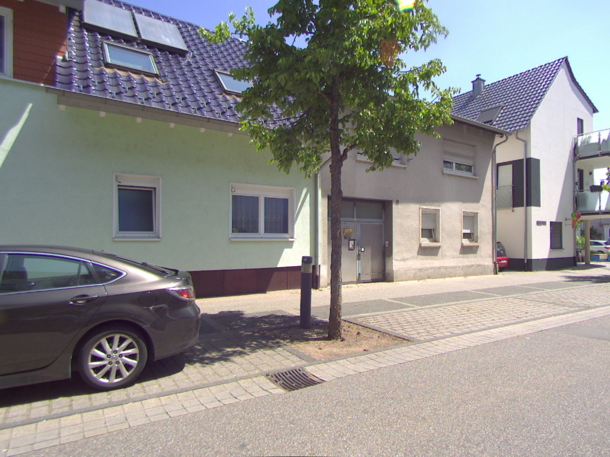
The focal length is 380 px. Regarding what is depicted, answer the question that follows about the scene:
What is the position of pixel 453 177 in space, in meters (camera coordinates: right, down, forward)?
(6.00, -1.97, 15.29)

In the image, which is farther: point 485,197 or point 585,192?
point 585,192

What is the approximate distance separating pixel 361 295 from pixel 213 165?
4.98m

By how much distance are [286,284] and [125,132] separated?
18.1ft

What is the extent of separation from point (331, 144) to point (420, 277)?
9.25m

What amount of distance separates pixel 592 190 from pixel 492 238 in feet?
19.8

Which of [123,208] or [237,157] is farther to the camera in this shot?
[237,157]

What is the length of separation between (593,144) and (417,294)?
17.2 meters

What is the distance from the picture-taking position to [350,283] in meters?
12.2

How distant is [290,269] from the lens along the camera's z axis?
35.4 feet

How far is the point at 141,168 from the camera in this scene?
8.49m

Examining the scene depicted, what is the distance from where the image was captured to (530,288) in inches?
461

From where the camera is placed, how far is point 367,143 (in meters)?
6.56

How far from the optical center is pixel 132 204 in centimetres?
860

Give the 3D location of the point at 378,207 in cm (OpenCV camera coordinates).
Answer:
(260, -72, 1348)

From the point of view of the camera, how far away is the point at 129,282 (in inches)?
156

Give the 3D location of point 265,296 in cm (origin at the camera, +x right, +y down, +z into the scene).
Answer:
(-100, 164, 943)

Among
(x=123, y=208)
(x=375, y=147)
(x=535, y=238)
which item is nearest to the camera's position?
(x=375, y=147)

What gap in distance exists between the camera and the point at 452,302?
29.3 feet

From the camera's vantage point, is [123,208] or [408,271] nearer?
[123,208]

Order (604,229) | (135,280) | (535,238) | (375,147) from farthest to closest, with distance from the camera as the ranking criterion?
1. (604,229)
2. (535,238)
3. (375,147)
4. (135,280)

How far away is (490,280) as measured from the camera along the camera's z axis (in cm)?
1349

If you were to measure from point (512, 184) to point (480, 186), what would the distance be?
13.1ft
